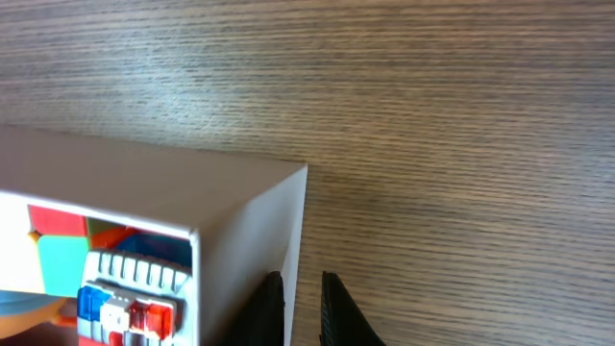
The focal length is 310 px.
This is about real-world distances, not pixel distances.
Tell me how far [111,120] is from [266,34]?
9.3 centimetres

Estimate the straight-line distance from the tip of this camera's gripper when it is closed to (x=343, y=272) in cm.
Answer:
5.7

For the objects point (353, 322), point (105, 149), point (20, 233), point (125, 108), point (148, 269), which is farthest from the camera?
point (125, 108)

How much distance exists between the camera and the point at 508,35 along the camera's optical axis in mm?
119

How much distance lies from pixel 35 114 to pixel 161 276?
0.503 ft

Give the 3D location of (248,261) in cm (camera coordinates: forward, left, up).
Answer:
(8.6, 1.5, -2.5)

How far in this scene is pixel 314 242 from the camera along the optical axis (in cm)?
14.8

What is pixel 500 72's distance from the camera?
121 mm

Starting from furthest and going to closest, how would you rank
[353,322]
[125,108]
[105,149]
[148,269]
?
[125,108]
[105,149]
[148,269]
[353,322]

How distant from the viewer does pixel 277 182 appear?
10.4cm

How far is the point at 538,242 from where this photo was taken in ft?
0.419

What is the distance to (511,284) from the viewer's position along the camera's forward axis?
0.132 m

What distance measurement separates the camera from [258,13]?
0.137 metres

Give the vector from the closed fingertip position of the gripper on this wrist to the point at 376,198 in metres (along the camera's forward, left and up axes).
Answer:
(0.044, -0.032, 0.023)

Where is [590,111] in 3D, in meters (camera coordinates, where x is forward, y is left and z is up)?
(0.117, -0.108, 0.023)

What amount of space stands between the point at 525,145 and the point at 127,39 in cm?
18.6

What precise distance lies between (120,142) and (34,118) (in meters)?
0.061

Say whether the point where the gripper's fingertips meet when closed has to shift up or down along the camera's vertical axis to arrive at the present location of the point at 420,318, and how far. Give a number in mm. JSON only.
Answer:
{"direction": "down", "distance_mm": 33}

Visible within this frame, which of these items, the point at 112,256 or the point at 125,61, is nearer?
the point at 112,256

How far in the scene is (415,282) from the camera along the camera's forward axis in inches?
5.54

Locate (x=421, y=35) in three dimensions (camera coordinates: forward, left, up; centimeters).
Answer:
(12.5, -4.7, 5.5)

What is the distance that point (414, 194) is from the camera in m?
0.135

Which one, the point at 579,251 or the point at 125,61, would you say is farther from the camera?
the point at 125,61

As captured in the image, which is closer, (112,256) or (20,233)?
(112,256)

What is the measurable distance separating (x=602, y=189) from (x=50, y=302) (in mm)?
254

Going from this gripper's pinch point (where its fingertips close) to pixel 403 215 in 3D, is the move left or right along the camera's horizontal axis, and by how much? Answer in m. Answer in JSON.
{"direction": "right", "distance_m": 0.044}

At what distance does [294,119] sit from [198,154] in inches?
1.87
